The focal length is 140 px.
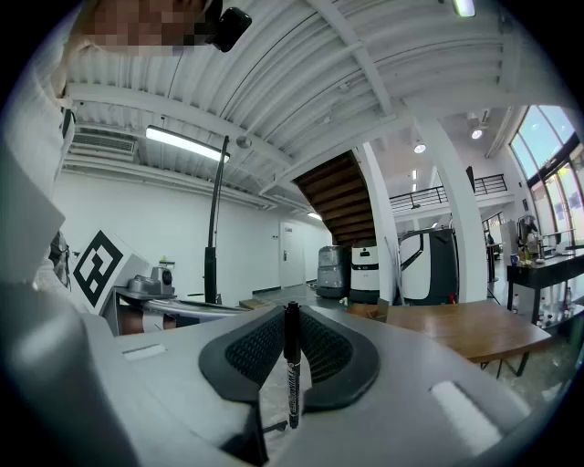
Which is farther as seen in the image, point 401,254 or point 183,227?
point 183,227

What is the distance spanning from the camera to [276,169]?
2.477 meters

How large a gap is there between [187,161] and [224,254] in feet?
6.319

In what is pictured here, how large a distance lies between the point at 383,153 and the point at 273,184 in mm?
5562

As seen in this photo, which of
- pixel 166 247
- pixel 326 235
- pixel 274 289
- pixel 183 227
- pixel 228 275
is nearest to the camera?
pixel 166 247

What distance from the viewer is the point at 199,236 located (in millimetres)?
2422

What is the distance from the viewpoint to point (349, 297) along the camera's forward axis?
2127 mm

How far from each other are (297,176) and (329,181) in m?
0.610

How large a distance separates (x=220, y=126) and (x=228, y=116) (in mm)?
182

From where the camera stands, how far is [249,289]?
2.956m

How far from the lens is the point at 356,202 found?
2.566 m

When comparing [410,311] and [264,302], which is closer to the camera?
[410,311]

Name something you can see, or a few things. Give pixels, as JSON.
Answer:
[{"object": "marker", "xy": [292, 379]}, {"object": "desk", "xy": [464, 324]}]

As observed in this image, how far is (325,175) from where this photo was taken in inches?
93.82

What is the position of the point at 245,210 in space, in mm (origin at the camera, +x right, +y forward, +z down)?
(-1141, 3207, -614)

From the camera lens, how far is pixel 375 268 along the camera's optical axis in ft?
6.245

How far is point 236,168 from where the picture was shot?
2349 millimetres

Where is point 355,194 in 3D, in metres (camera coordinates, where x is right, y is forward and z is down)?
(1.204, 2.438, -0.780)
